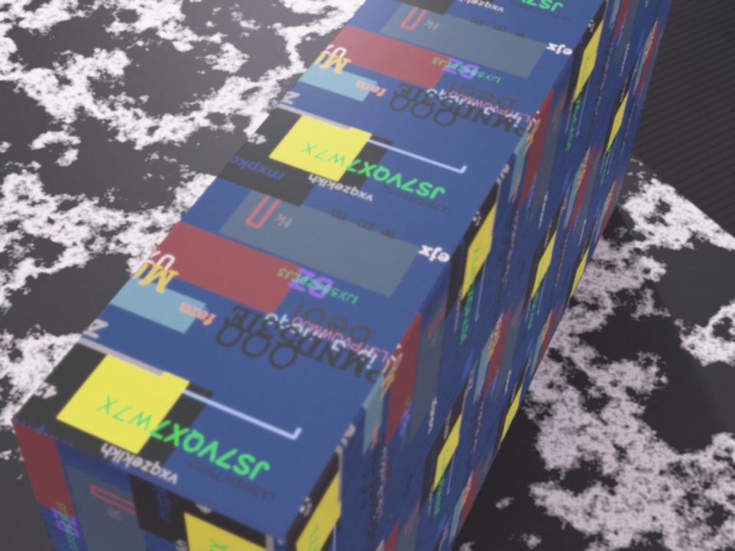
How far apart, point to point, are point 629,115 and point 703,399 in cm? No need to be exact. Number only.
11
is the camera less than 74cm away from point 547,340
(yes/no)
yes
From the camera's point of view, is point 347,322 more than 53cm away? (yes/no)
no
In the actual world, point 271,36 is how far from point 184,509 in cm? No need to be exact. Number only.
42
please estimate depth for point 271,36
Report lengths in cm. No need to be exact. Number only.
59
Tell me how far into the scene point 166,379 sits, measured from the camera. Report lengths in cm. No need to be exact. Number only.
21
Which one is deeper in the image, point 184,509 or point 629,115?
point 629,115
